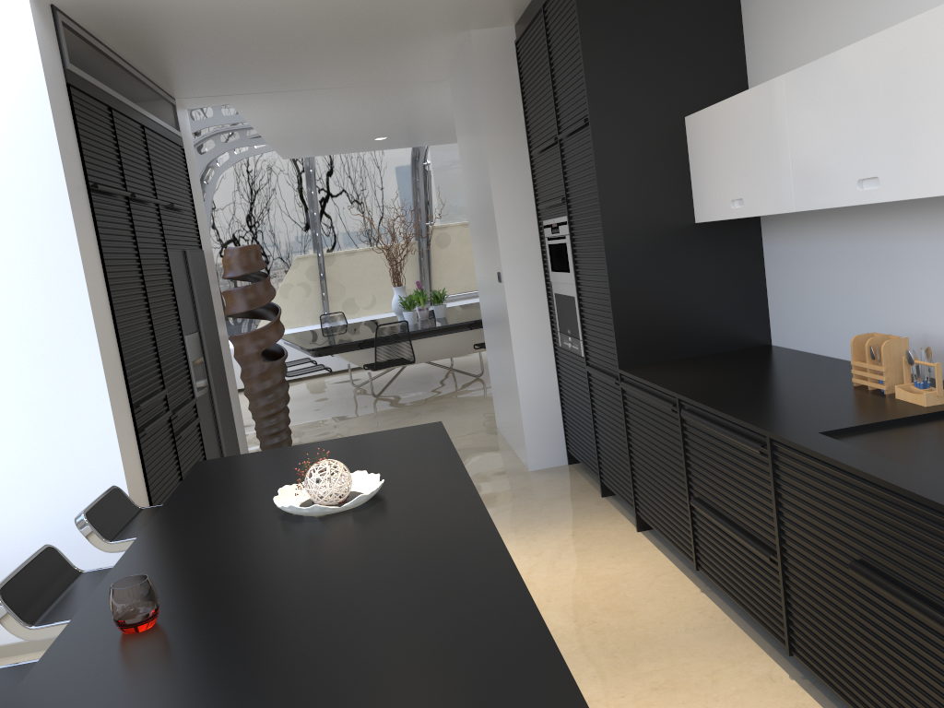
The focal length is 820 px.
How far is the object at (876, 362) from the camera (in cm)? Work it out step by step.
Endpoints: (873, 345), (879, 383)
Real size ≈ 13.6 cm
Size in the image = √((879 - 873)² + (383 - 345)²) = 38 px
Distance from the camera = focal length · real size / size in the image = 820 · 13.6 / 38 = 293.5 cm
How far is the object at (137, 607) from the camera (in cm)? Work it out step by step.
Endpoints: (134, 574), (134, 632)
Real size ≈ 12.4 cm
Size in the image = 632 - 574 = 58 px
Distance from the camera = focal length · real size / size in the image = 820 · 12.4 / 58 = 175.3 cm
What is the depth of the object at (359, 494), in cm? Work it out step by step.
Endpoints: (275, 504), (382, 483)
Real size ≈ 33.5 cm
Size in the image = √((382 - 275)² + (504 - 483)²) = 109 px
Distance from the camera = focal length · real size / size in the image = 820 · 33.5 / 109 = 252.0 cm
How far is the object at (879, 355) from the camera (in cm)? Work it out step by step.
Endpoints: (875, 346), (883, 394)
Real size ≈ 17.2 cm
Size in the image = √((883 - 875)² + (394 - 346)²) = 49 px
Distance from the camera = focal length · real size / size in the image = 820 · 17.2 / 49 = 287.8 cm
